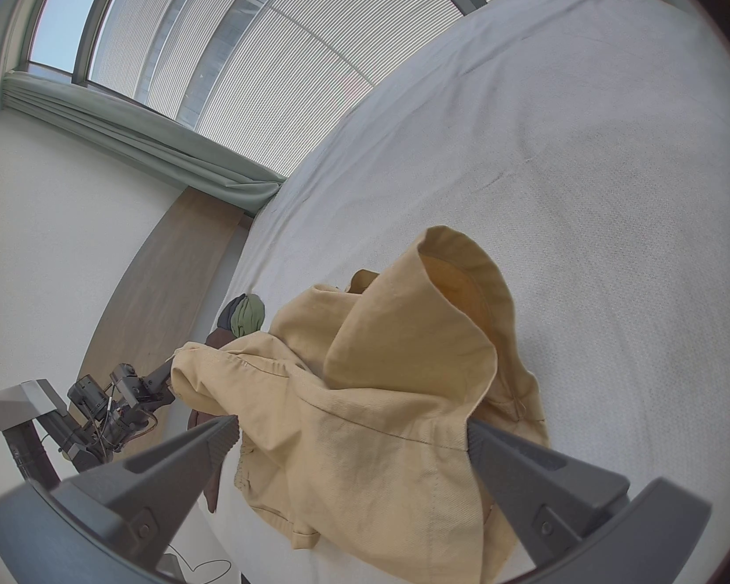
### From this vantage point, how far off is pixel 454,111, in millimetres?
268

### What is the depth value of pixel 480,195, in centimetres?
18.5

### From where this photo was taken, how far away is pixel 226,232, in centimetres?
115.1

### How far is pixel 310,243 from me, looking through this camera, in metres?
0.423

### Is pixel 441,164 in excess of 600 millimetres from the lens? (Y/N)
N

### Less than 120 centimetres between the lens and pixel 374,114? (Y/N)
Y

